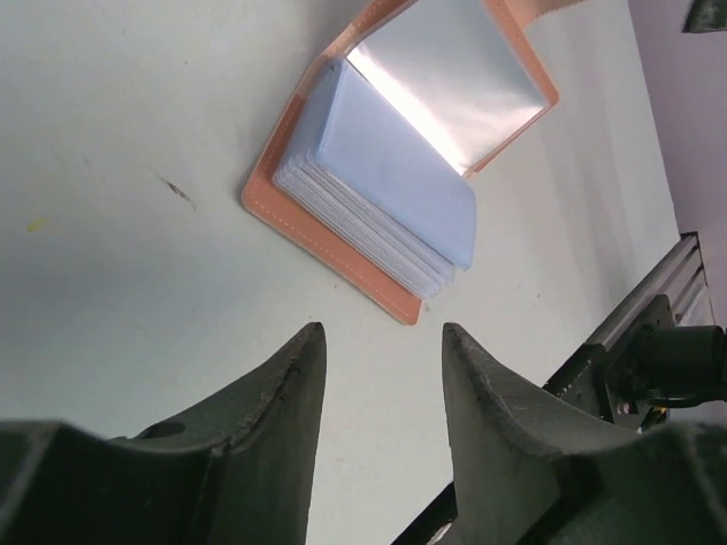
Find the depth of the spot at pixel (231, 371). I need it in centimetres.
Looks like 17.7 cm.

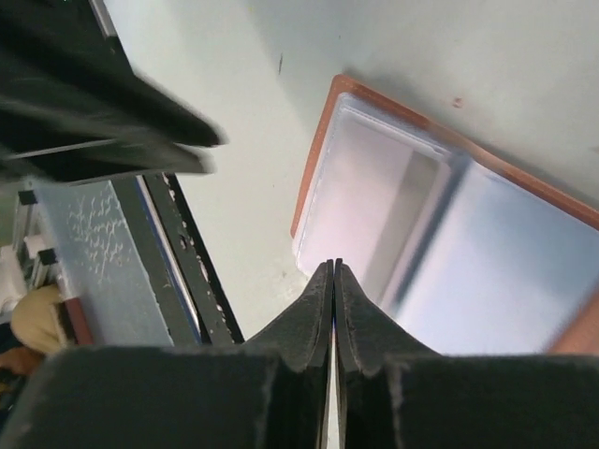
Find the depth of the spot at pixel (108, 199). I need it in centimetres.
Looks like 49.8 cm.

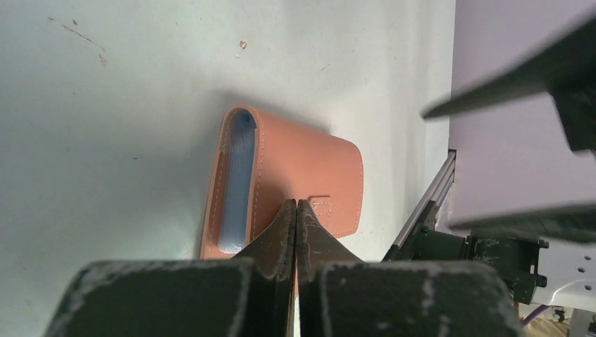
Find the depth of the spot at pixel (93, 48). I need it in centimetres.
Looks like 9.7 cm.

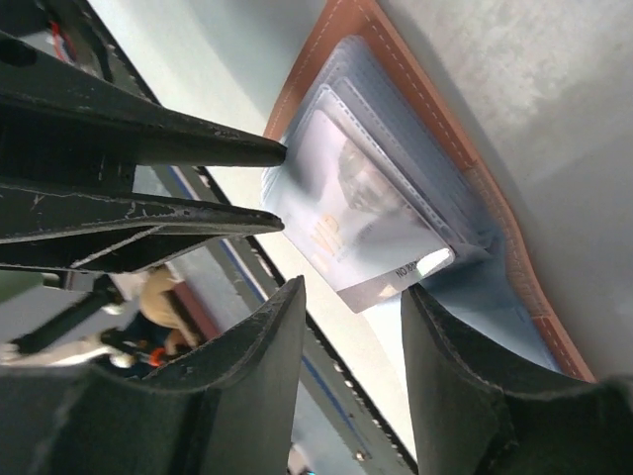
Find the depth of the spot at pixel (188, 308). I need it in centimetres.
Looks like 71.4 cm.

